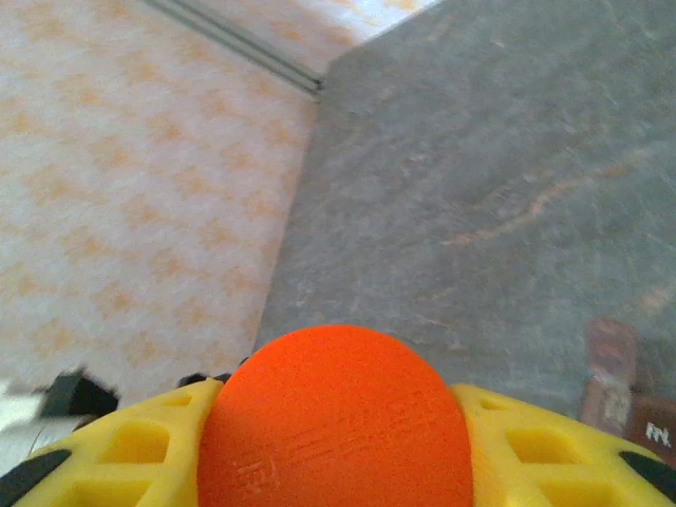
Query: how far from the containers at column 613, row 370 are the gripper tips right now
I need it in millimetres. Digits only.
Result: 228
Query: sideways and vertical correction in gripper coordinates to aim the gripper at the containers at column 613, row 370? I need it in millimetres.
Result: right 164 / down 101
